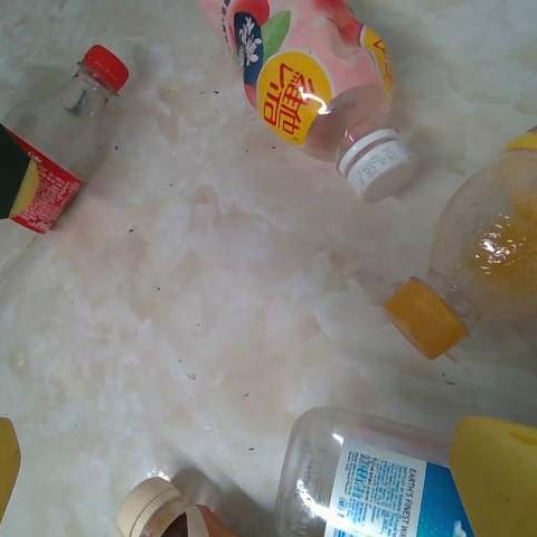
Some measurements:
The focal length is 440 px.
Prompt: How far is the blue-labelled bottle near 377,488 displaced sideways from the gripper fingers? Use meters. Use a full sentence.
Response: The side-to-side move that centers the gripper on the blue-labelled bottle near 377,488 is 0.049 meters to the right.

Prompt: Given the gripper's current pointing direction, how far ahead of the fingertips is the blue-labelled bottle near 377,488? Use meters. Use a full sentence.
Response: Moving straight along its axis, the tool tip reaches the level of the blue-labelled bottle near 377,488 after 0.032 meters.

